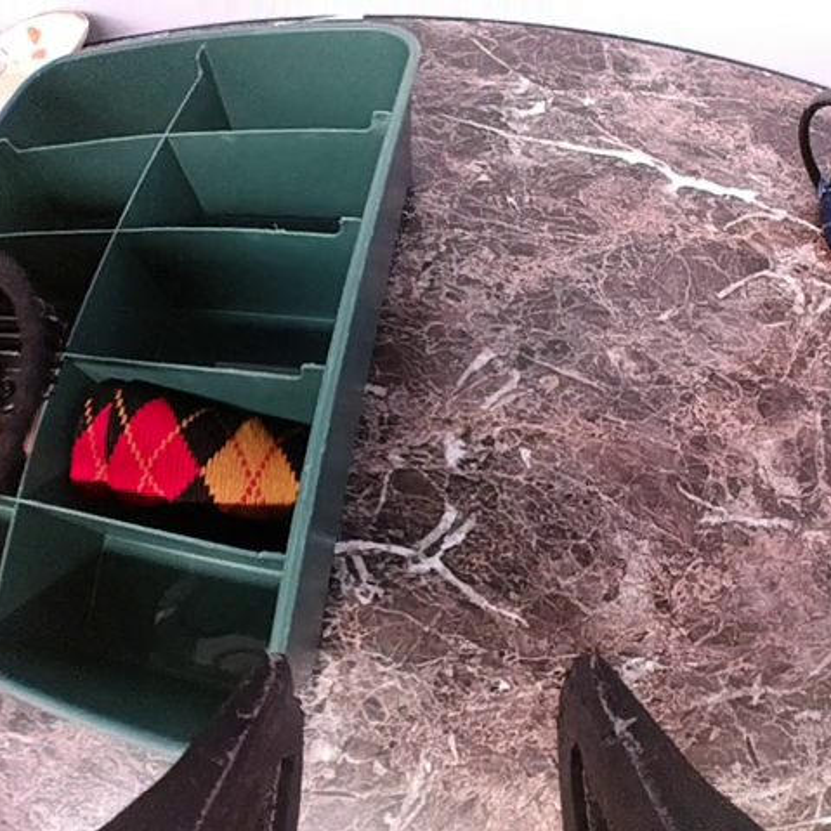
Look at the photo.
From where the fingers are now, what move reaches the green plastic tray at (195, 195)? Give all three directions. Answer in a sentence.
The arm brings its fingertips to the green plastic tray by translating the gripper 11.8 centimeters to the left, 7.2 centimeters up and 22.8 centimeters forward.
